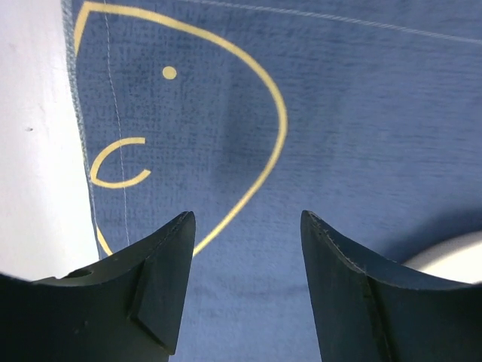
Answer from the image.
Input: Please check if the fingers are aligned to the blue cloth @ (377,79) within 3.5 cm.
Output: No
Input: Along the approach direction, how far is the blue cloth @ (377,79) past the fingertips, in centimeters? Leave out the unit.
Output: 6.0
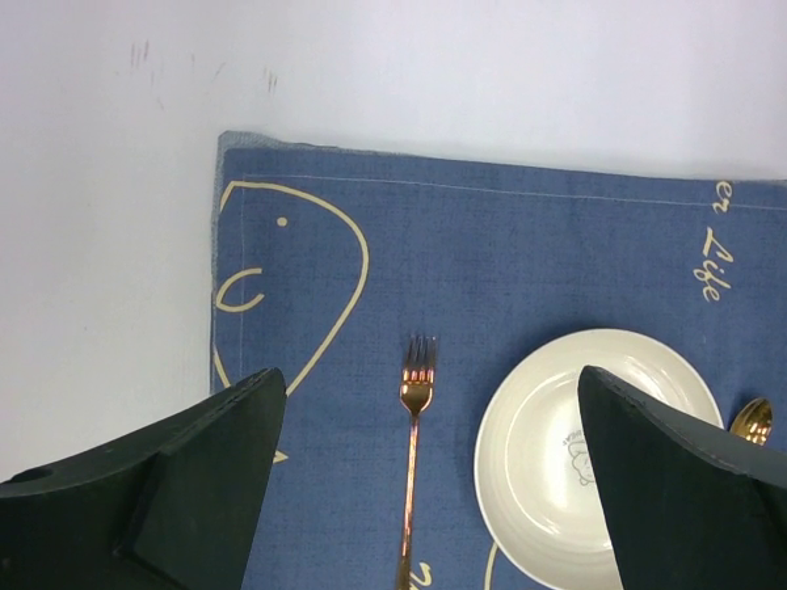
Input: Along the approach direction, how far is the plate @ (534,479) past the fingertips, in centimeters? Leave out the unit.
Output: 7.5
